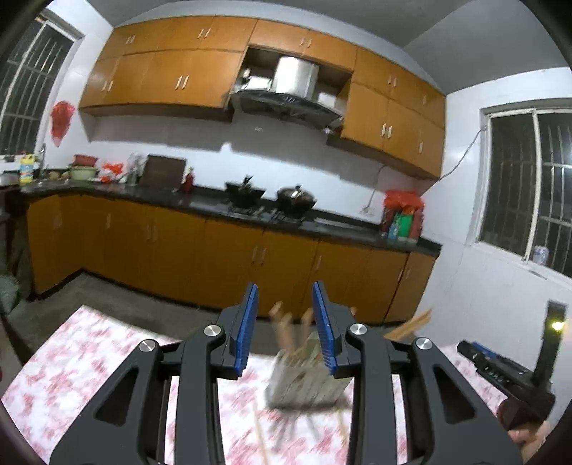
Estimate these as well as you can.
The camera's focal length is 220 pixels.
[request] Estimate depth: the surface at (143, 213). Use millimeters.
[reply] 1280 millimeters
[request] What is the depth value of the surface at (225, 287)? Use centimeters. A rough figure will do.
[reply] 147 centimeters
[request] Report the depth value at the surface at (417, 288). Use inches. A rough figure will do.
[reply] 67 inches
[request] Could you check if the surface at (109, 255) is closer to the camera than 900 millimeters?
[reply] Nope
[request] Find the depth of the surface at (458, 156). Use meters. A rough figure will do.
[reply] 1.50 meters
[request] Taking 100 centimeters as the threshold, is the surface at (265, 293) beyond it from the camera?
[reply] Yep
